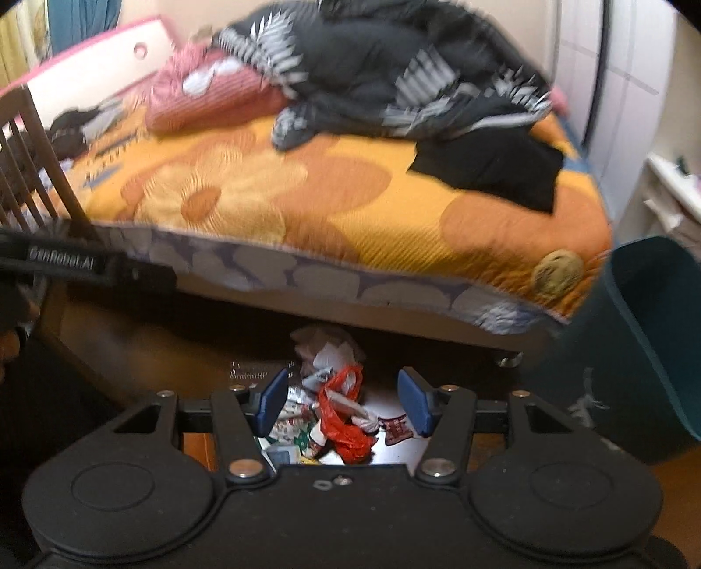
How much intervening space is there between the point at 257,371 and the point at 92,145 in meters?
1.219

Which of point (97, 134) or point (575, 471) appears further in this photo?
point (97, 134)

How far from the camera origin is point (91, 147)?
0.933 metres

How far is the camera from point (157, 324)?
0.831m

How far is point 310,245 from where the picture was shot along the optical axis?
17.13 inches

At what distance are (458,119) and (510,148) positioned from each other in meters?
0.101

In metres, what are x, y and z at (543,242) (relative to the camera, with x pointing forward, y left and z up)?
(0.355, -0.252, 0.071)

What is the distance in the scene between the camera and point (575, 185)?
401 millimetres

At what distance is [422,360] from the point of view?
0.695m

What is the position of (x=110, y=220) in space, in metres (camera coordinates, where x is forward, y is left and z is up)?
(0.546, 0.494, 0.164)

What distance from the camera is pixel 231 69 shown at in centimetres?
55.9

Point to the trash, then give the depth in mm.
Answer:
[338,412], 574 mm

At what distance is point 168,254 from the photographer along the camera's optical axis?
557 mm

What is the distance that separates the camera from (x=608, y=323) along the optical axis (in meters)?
0.224

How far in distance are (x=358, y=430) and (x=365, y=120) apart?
0.567 m

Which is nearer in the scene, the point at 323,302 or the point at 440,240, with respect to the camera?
the point at 440,240

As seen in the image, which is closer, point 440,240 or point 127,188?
point 440,240

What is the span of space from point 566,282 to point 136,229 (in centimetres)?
72.4
